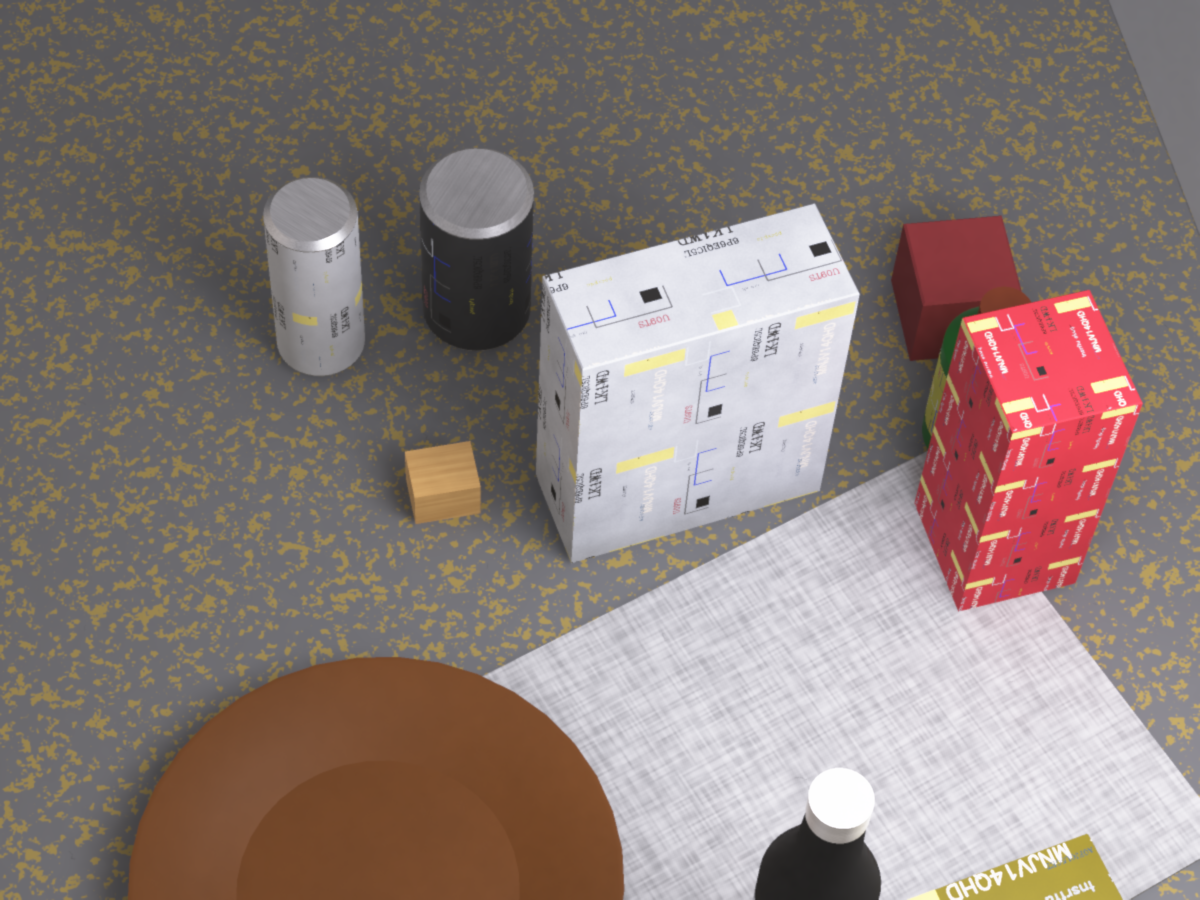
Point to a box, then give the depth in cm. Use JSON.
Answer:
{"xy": [1025, 448], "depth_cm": 143.6}

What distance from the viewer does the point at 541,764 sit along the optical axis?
1502mm

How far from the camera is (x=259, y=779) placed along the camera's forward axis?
58.99 inches

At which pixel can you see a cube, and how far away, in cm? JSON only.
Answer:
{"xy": [947, 276], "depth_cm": 163.6}

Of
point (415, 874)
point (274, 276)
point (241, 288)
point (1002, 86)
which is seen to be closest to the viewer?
point (415, 874)

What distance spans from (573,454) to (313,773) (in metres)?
0.226

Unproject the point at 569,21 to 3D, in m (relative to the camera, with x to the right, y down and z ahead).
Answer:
(-0.020, -0.282, 1.811)

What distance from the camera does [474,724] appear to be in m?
1.515

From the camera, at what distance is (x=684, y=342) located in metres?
1.433

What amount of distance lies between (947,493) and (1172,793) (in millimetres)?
207

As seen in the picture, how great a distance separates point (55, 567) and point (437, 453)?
0.228m

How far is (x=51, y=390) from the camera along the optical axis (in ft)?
5.384

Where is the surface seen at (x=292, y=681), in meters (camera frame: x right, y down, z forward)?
(-0.170, 0.128, 1.518)

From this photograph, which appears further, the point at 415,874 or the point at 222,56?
the point at 222,56

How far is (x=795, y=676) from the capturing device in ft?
5.099

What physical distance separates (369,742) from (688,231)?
1.334 ft

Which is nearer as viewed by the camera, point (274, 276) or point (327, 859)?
point (327, 859)

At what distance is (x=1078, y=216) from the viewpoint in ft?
5.709

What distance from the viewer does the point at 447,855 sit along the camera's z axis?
1.484m
